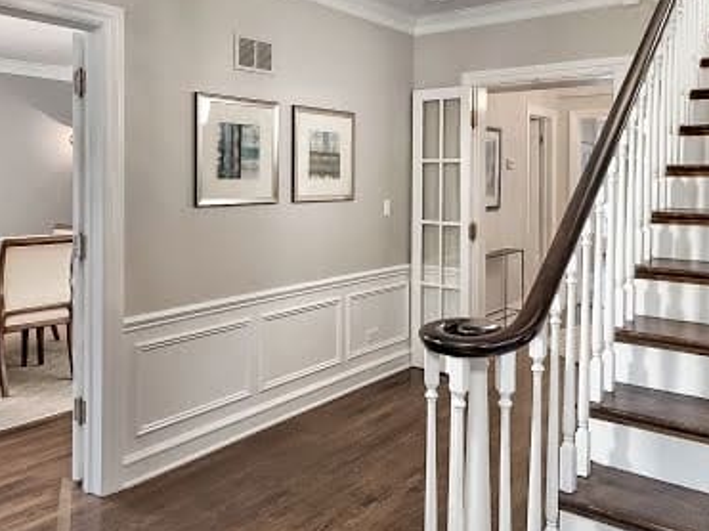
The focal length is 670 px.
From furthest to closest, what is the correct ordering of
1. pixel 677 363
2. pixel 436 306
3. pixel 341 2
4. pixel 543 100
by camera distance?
pixel 543 100
pixel 436 306
pixel 341 2
pixel 677 363

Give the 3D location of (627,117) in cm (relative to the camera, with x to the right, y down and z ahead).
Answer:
(81, -44, 192)

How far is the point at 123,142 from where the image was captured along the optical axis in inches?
117

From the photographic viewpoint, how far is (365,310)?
4605 mm

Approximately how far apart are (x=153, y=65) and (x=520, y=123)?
4252 millimetres

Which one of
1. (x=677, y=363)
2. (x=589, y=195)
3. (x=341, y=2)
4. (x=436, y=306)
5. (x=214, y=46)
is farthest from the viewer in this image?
(x=436, y=306)

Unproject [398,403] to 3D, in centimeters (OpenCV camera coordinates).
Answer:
(28, 85, 423)

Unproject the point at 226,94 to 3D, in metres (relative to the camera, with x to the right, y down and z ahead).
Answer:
(-0.67, -0.91, 3.45)

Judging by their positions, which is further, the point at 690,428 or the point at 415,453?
the point at 415,453

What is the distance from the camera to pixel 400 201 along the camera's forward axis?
4.83m

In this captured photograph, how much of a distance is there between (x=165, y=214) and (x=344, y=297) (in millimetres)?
1530

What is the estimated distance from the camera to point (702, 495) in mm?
1792

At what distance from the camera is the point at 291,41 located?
3.81 metres

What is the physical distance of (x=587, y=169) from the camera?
176 cm

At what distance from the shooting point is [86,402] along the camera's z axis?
10.1 feet

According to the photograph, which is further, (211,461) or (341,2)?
(341,2)

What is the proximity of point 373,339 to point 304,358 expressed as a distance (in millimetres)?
705

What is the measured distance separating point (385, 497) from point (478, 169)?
2464 mm

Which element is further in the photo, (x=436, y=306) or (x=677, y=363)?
(x=436, y=306)

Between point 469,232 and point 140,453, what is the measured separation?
2.57m

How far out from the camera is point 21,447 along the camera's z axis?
139 inches

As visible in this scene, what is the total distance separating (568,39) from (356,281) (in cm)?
207

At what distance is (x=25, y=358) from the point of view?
199 inches
